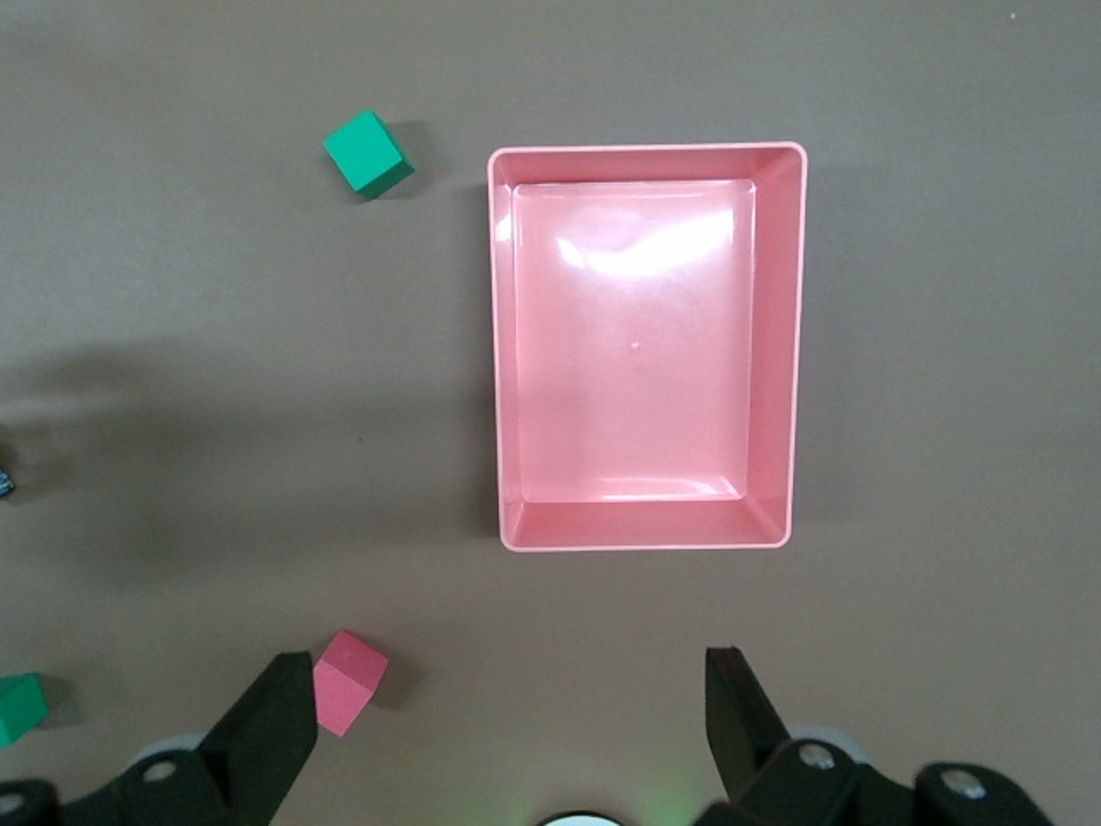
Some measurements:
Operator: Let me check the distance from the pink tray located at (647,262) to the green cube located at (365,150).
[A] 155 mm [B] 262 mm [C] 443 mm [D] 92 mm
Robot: [B]
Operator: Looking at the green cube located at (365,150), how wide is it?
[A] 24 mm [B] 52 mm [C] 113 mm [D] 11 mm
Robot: [B]
